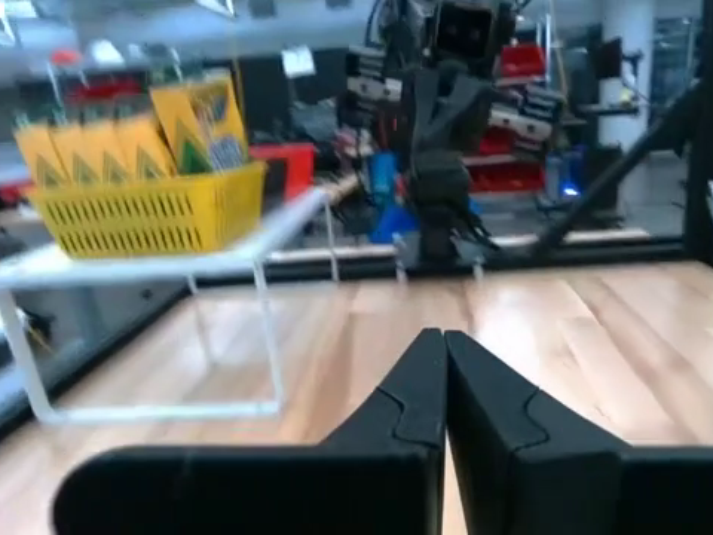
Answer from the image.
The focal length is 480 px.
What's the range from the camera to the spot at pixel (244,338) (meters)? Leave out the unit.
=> 0.557
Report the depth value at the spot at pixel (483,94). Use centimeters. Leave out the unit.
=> 35.6
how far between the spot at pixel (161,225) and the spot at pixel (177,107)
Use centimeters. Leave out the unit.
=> 8.6
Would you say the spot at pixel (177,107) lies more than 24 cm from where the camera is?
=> Yes.
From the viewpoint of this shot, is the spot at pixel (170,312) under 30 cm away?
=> No.
